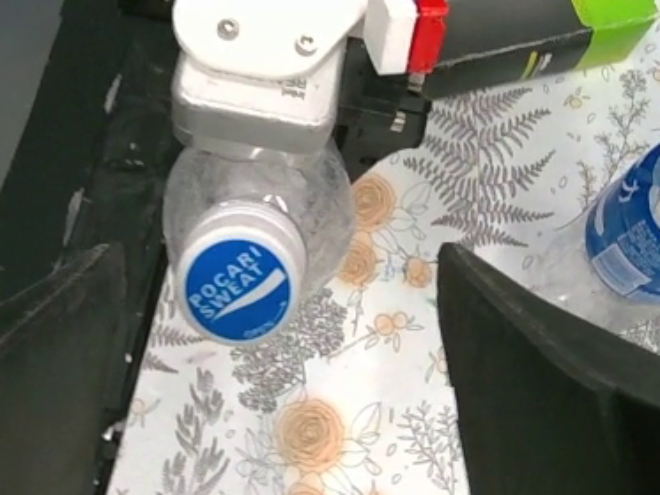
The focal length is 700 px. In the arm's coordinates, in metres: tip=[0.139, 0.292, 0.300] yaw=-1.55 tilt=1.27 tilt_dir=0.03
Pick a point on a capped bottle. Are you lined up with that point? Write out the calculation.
Capped bottle: at (317, 209)
Spot straight below the gripper: (281, 272)
Offset right in the image ≈ 0.009 m
Offset up in the image ≈ 0.026 m
Image right, in the arm's axes = (cos(yaw), sin(yaw)) = (cos(-1.55), sin(-1.55)) = (0.021, -1.000)
Image up, in the arm's axes = (-sin(yaw), cos(yaw)) = (1.000, 0.021)
Move = offset right × image right + offset up × image up = 0.009 × (0.021, -1.000) + 0.026 × (1.000, 0.021) = (0.026, -0.008) m
Target = tip + move = (0.139, 0.292) + (0.026, -0.008) = (0.165, 0.284) m
Distance to move = √(0.026² + (-0.008)²) = 0.027 m
Lined up (within 0.02 m)? 0.027 ≥ 0.02, so no
